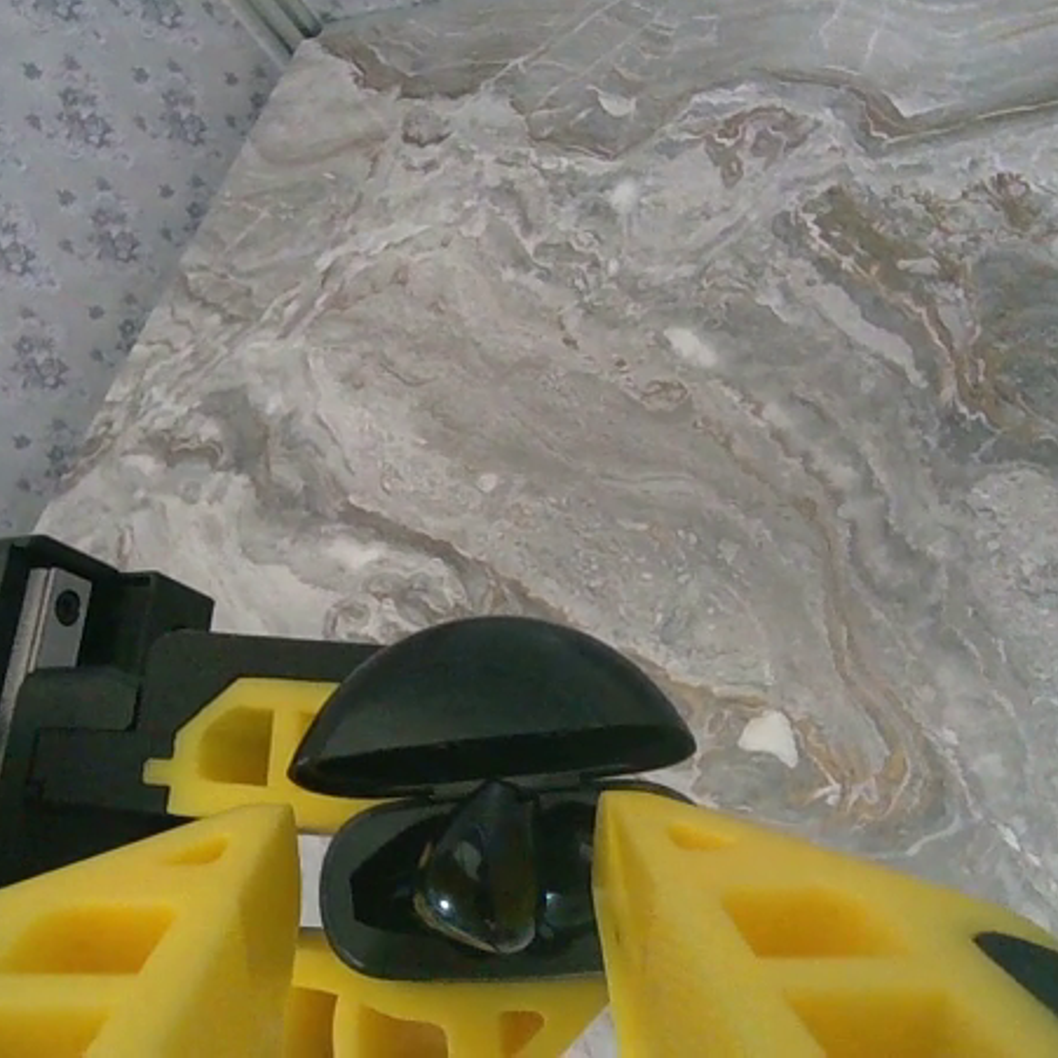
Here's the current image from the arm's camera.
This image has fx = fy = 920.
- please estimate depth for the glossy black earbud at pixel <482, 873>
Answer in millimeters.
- 92 millimeters
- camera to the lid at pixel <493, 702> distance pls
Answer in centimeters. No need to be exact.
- 10 centimeters
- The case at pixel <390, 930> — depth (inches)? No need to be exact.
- 4 inches
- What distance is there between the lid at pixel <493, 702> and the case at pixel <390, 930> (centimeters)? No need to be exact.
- 3 centimeters
